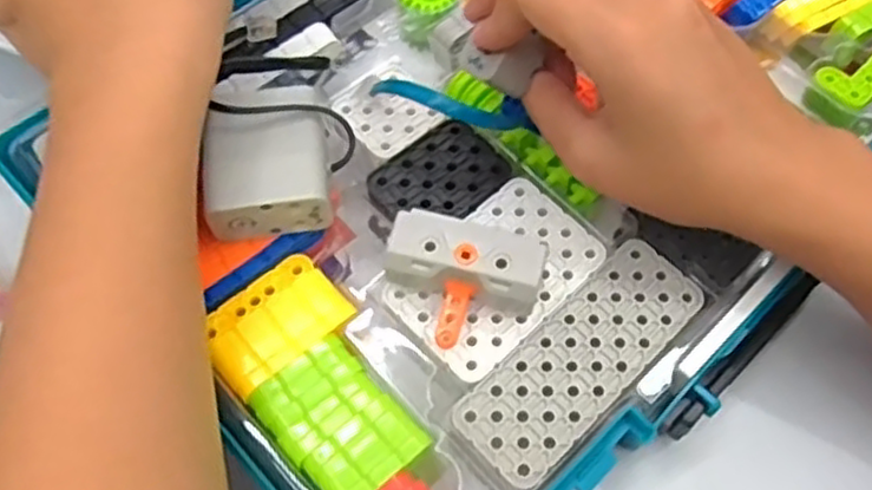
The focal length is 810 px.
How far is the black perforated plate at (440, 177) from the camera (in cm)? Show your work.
Opposite edges: (384, 217), (491, 144)
Physical span ~ 5.2 cm
Apparent span = sqrt((491 - 384)**2 + (217 - 144)**2) = 130 px
Depth = focal length * physical span / apparent span = 810 * 5.2 / 130 = 32.4 cm
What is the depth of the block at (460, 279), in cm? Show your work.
Opposite edges: (383, 262), (546, 262)
Physical span ~ 5.8 cm
Apparent span = 546 - 383 = 163 px
Depth = focal length * physical span / apparent span = 810 * 5.8 / 163 = 28.8 cm
